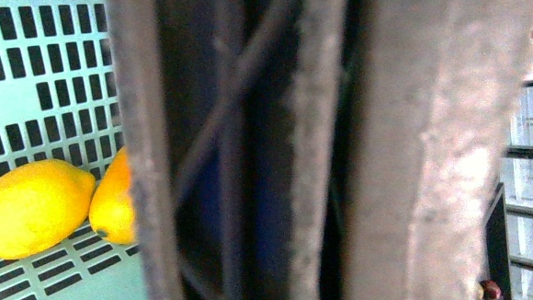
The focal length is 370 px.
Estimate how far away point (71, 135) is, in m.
0.294
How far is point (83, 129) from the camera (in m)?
0.300
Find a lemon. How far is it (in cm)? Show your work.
Location: (38, 203)
Opposite edges: (8, 172), (46, 248)
Span in pixels = √((46 - 8)² + (248 - 172)²) = 85 px
Actual span ≈ 5.9 cm
Distance = focal length · actual span / span in pixels = 370 · 5.9 / 85 = 25.7 cm
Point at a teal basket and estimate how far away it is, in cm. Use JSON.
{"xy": [31, 95], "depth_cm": 27.1}
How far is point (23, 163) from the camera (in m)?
0.276
